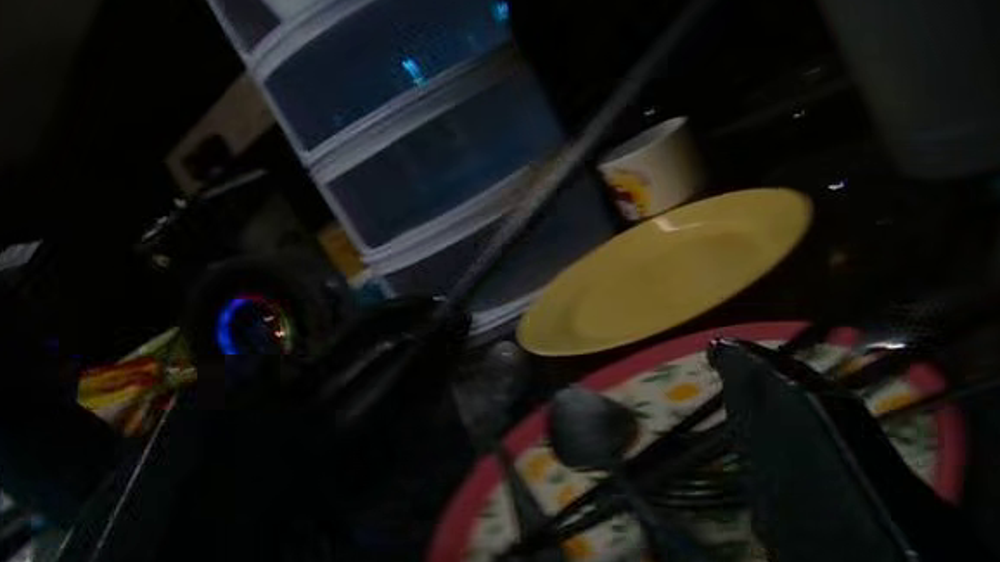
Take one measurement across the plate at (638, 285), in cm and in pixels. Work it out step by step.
Physical span ≈ 20.8 cm
Edge pixels: (521, 344), (807, 201)
Span in pixels = sqrt((807 - 521)^2 + (344 - 201)^2) = 320 px
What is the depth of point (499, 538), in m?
0.313
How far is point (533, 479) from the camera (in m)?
0.339
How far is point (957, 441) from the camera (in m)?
0.214
